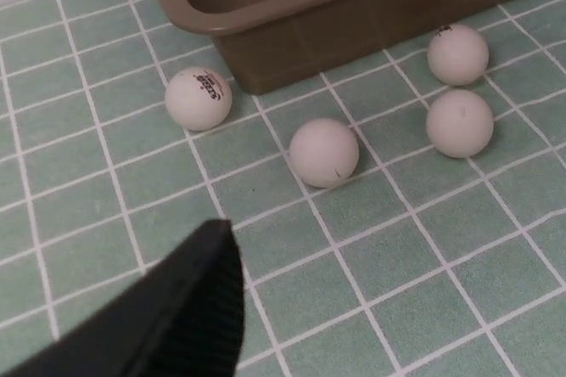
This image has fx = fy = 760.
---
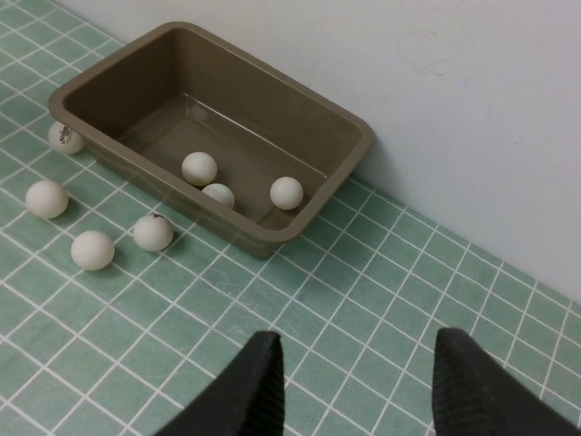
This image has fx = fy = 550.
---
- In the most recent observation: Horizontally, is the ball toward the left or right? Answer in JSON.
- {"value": "left"}
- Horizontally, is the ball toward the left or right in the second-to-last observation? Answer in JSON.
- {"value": "right"}
